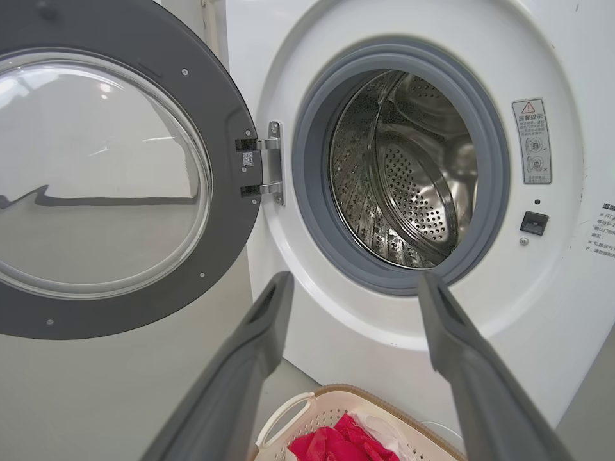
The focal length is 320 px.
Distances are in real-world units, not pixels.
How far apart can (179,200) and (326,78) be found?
0.274 meters

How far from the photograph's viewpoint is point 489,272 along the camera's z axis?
35.0 cm

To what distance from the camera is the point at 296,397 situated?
0.477 m

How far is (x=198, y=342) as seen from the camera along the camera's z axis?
0.825 meters

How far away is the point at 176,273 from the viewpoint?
519mm

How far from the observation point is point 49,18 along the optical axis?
37.0 centimetres

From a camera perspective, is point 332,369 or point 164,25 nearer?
point 164,25

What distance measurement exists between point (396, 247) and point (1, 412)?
900mm

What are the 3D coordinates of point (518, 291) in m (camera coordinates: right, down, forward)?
(0.241, 0.070, 0.328)

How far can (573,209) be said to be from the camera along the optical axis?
270mm

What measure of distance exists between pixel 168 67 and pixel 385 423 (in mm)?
591

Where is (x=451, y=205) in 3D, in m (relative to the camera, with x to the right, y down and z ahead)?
(0.339, -0.059, 0.716)

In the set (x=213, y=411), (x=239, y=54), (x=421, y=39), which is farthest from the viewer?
(x=239, y=54)

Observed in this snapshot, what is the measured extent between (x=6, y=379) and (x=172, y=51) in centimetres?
79.4

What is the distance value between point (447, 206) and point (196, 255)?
1.834ft

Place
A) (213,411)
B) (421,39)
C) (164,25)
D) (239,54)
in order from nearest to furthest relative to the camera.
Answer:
(213,411)
(421,39)
(164,25)
(239,54)

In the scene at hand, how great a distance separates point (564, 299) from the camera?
11.05 inches

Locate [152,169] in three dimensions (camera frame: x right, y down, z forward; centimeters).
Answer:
(-21.1, -8.2, 46.1)

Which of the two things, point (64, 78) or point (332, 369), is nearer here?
point (64, 78)

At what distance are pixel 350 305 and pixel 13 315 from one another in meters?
0.466

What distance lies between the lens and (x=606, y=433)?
0.525 meters

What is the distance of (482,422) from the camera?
5.5cm

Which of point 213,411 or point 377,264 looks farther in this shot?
point 377,264
